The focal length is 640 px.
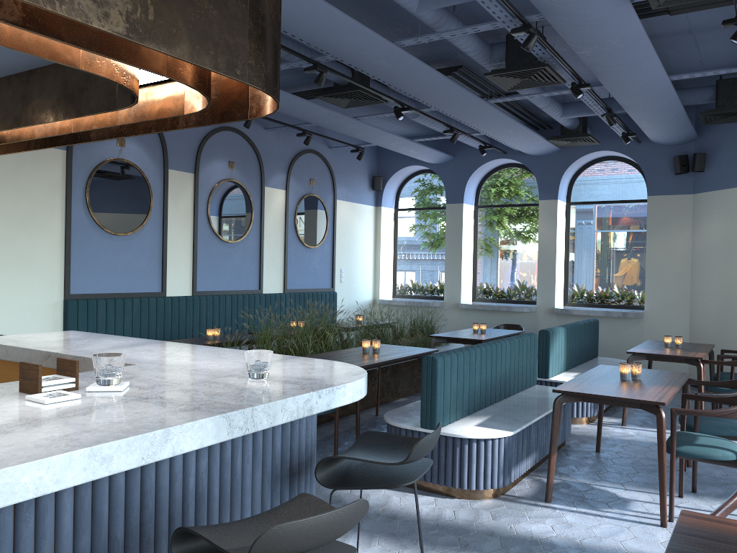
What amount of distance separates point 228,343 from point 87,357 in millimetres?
3009

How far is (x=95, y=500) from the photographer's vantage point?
1766 mm

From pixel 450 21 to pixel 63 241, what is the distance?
4378mm

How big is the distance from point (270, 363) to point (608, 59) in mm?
4483

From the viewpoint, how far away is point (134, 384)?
7.44 ft

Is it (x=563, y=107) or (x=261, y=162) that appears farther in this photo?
(x=261, y=162)

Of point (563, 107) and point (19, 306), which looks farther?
point (563, 107)

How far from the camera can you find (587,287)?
1018 centimetres

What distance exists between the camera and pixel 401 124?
10.4 metres

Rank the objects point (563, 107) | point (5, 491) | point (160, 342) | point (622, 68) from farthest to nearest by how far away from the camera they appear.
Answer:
point (563, 107)
point (622, 68)
point (160, 342)
point (5, 491)

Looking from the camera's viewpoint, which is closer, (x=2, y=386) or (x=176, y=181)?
(x=2, y=386)

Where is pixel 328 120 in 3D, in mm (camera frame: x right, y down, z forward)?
(-504, -1964, 8045)

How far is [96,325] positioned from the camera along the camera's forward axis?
682cm

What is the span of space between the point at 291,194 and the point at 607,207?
4933mm

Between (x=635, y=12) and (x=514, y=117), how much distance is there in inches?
199

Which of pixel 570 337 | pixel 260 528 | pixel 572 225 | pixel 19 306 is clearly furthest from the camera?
pixel 572 225

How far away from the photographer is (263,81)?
7.97ft

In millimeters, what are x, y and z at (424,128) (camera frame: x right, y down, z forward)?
(944, -2470, 10661)

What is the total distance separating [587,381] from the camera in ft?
15.1

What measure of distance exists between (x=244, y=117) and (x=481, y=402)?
304 cm

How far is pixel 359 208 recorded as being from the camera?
1122cm

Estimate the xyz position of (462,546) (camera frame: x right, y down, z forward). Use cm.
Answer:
(52, 150, 354)

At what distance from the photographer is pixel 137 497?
1872 mm
